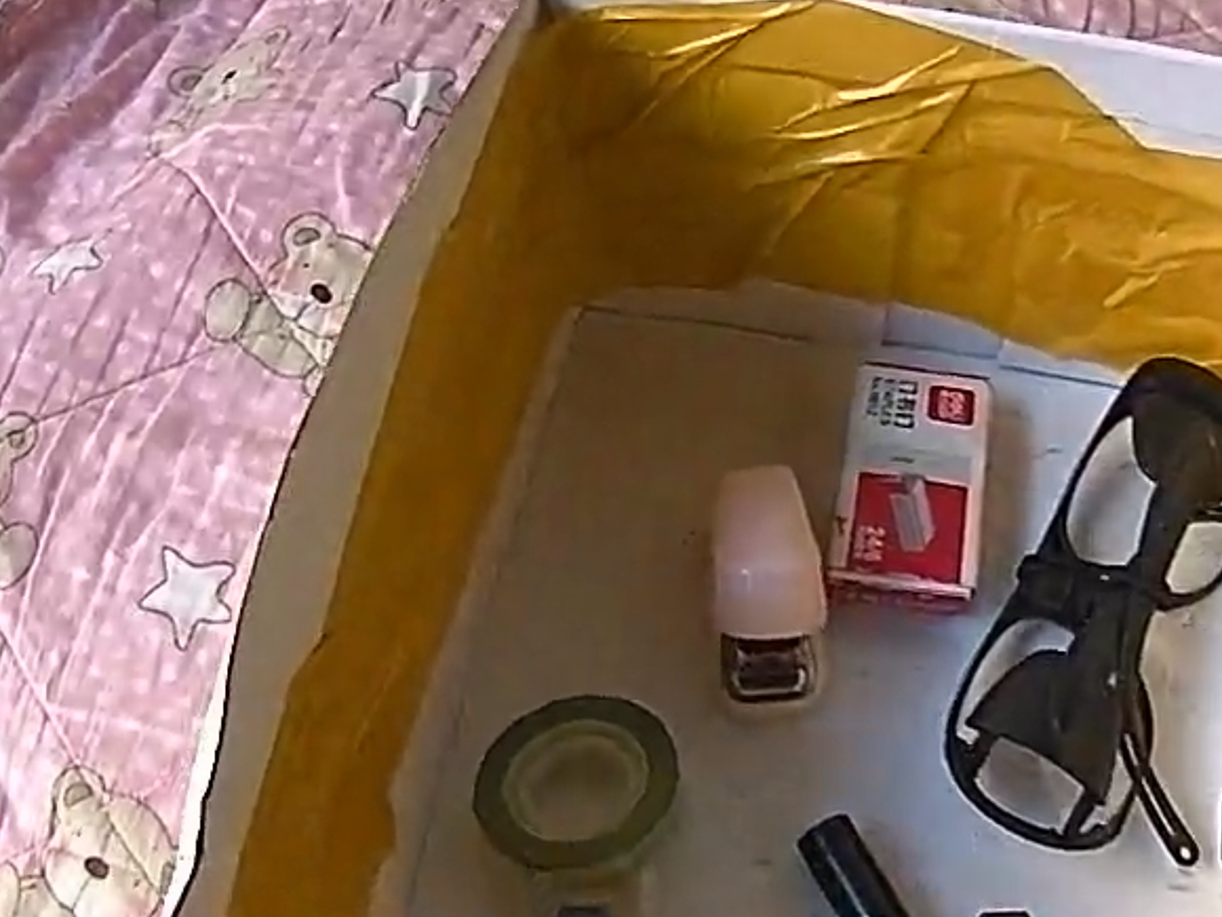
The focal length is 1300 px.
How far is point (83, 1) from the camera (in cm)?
44.2
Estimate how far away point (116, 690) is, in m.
0.310
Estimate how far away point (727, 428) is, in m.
0.354
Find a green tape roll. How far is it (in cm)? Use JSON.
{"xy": [572, 795], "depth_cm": 29.5}
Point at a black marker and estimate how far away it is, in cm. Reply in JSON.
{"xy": [841, 861], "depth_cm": 28.7}
